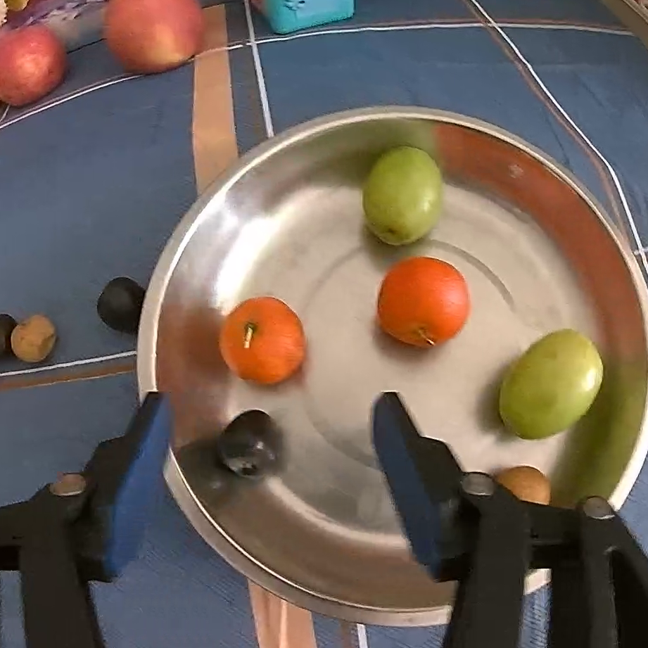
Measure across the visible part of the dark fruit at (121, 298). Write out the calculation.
Physical span ≈ 2.6 cm
Edges: (114, 329), (126, 277)
Span in pixels = sqrt((126 - 114)^2 + (329 - 277)^2) = 53 px
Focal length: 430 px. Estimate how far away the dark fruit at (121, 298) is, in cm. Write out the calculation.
Distance from the camera = focal length * physical span / span in pixels = 430 * 2.6 / 53 = 21.1 cm
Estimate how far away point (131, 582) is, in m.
0.163
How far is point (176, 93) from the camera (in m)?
0.275
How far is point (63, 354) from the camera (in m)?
0.216
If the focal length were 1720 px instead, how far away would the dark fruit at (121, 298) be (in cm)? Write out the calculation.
Distance from the camera = focal length * physical span / span in pixels = 1720 * 2.6 / 53 = 84.4 cm
